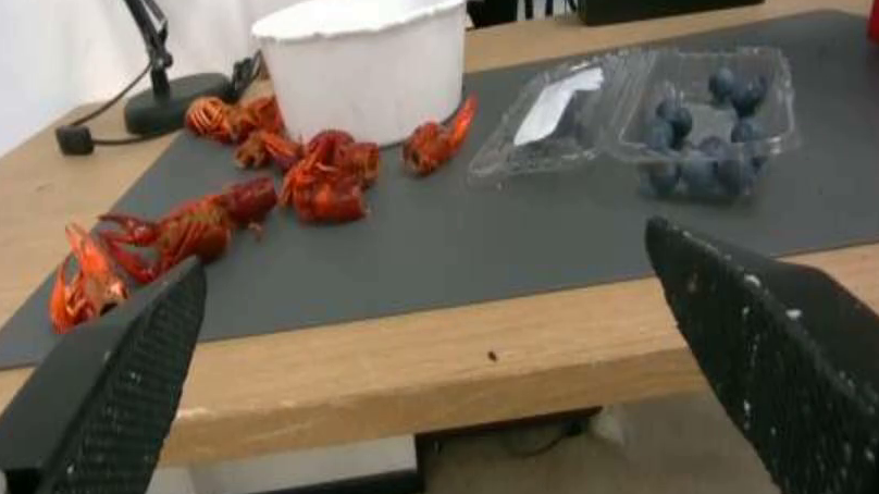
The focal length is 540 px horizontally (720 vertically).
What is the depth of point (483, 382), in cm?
24.9
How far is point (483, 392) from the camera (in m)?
0.250
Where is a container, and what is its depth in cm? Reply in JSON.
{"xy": [362, 60], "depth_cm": 45.2}
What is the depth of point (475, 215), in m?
0.365
